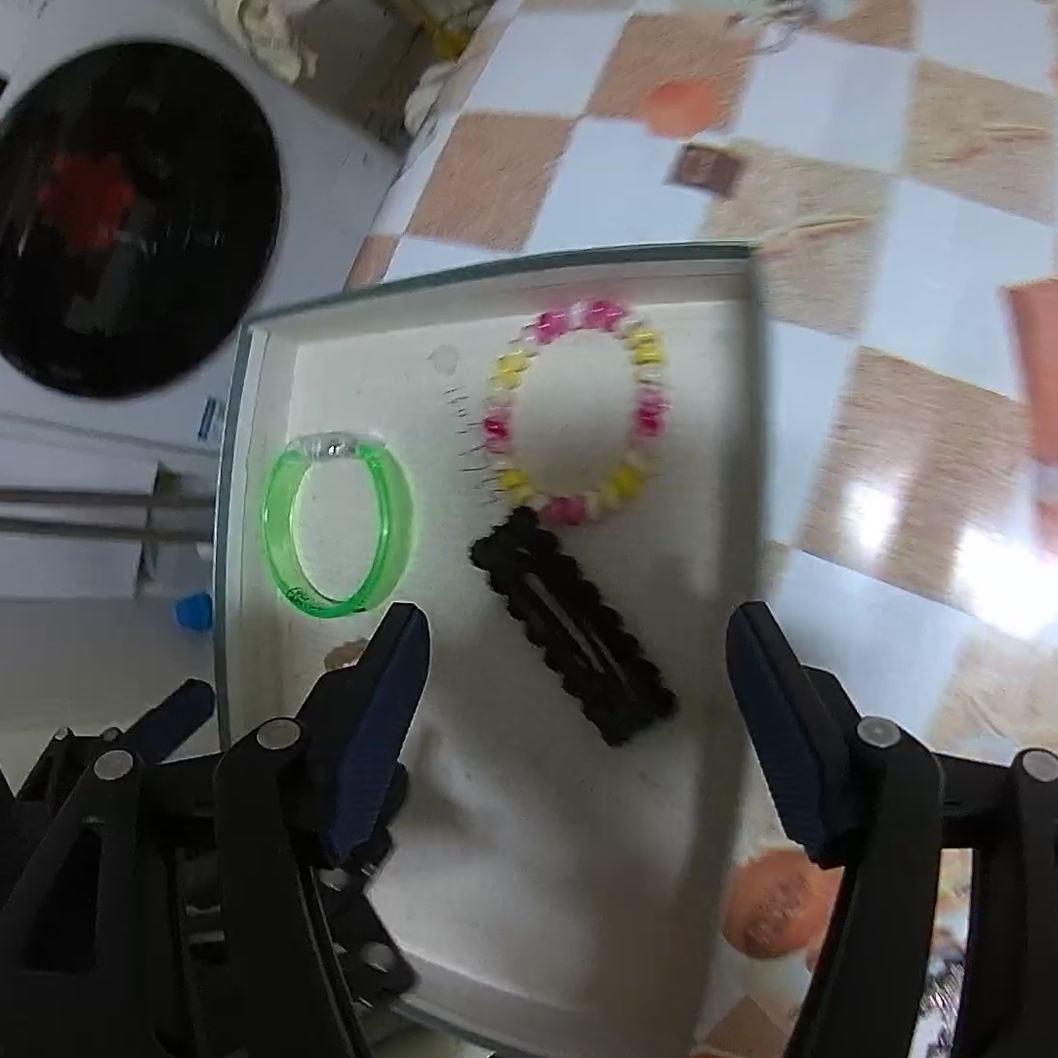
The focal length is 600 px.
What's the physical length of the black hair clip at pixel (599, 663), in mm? About 78 millimeters.
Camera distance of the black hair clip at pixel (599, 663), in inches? Estimated at 7.0 inches.
